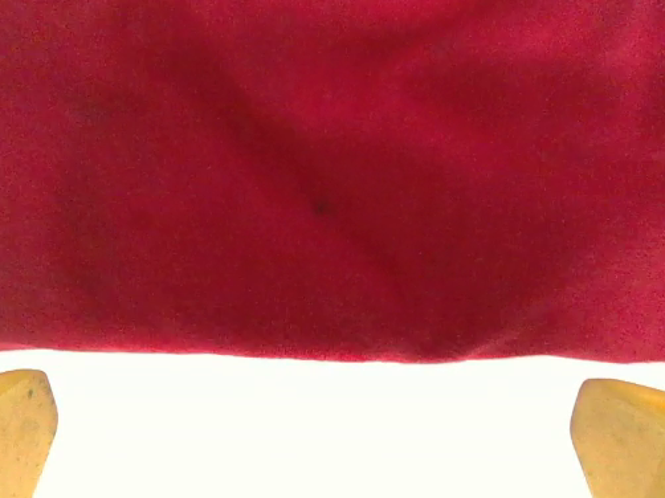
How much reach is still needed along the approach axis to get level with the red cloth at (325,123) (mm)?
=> Still 67 millimetres.
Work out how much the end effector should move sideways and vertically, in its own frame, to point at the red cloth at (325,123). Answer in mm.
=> The gripper should go 3 millimetres right and 32 millimetres up.
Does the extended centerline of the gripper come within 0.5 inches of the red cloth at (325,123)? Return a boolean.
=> false
